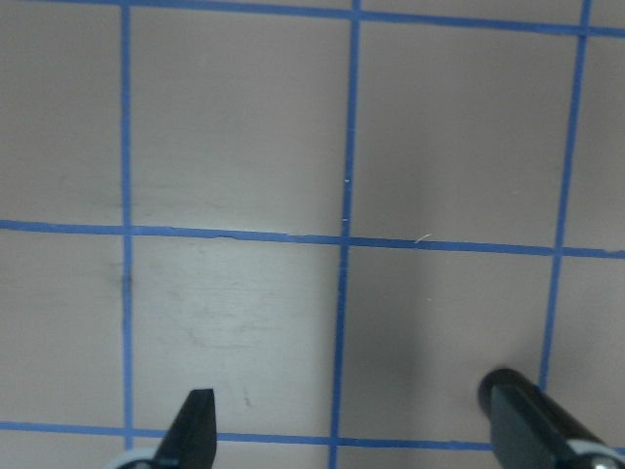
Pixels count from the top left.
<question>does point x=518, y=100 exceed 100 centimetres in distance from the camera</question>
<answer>No</answer>
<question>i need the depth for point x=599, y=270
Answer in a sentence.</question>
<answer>Along the camera's viewing axis, point x=599, y=270 is 51.2 centimetres out.</answer>
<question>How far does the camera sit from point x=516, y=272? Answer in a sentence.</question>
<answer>The image puts point x=516, y=272 at a depth of 51.1 centimetres.</answer>
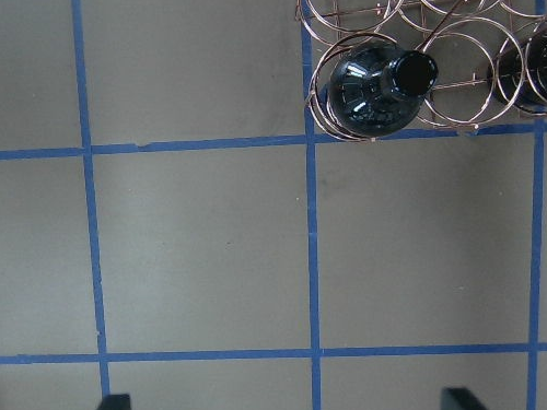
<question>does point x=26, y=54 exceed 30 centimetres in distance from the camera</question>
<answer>Yes</answer>
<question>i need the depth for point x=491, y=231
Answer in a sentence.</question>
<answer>Along the camera's viewing axis, point x=491, y=231 is 55.5 centimetres out.</answer>
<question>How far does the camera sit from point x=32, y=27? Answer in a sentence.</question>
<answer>The image puts point x=32, y=27 at a depth of 53.4 centimetres.</answer>
